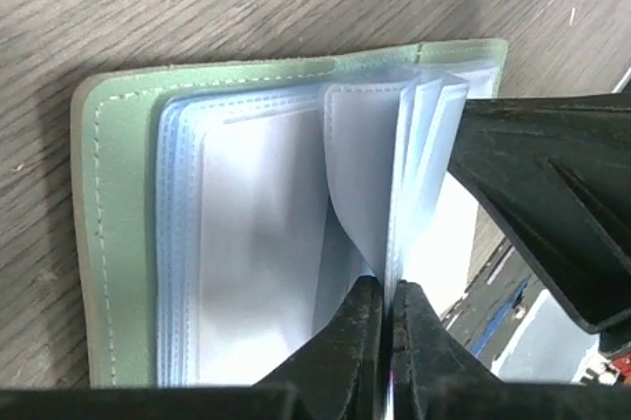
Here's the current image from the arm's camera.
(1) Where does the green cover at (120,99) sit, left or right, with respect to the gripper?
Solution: Left
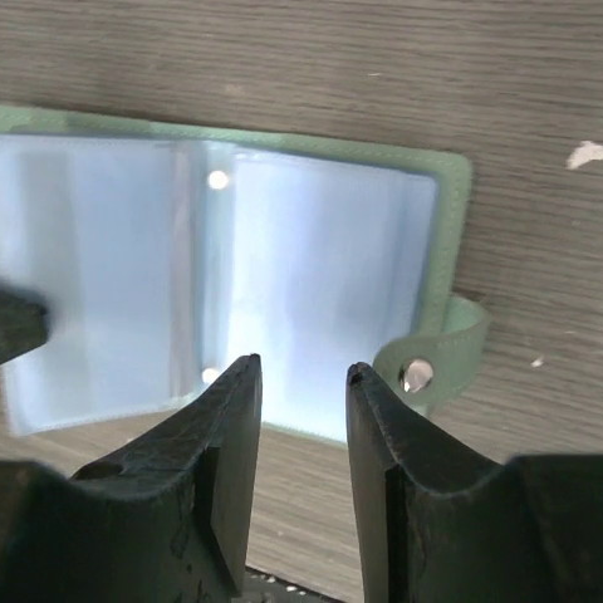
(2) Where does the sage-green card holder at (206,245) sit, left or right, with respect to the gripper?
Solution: Left
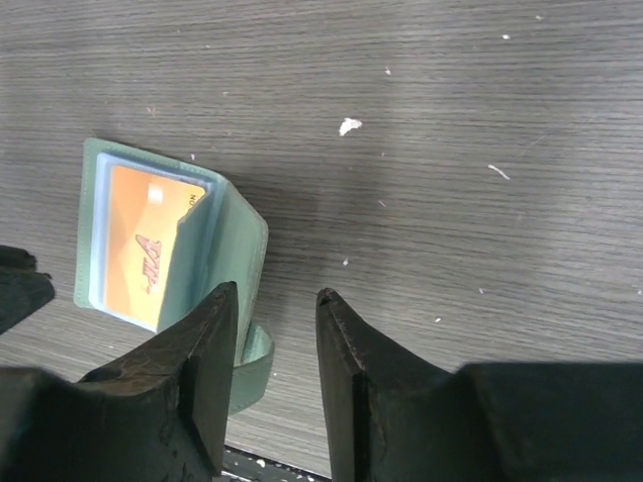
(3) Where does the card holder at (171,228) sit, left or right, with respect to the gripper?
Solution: Left
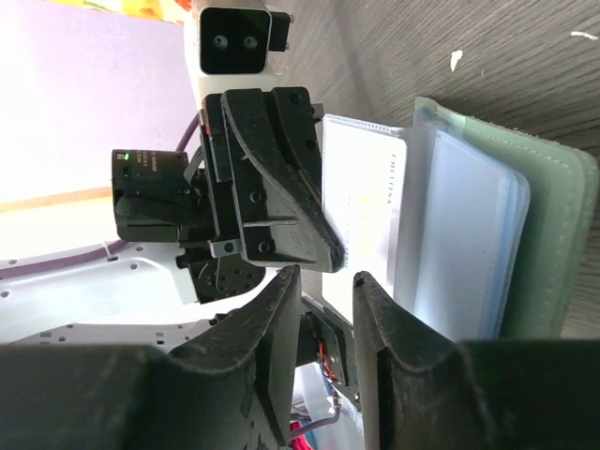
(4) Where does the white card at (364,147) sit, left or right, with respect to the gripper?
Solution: Right
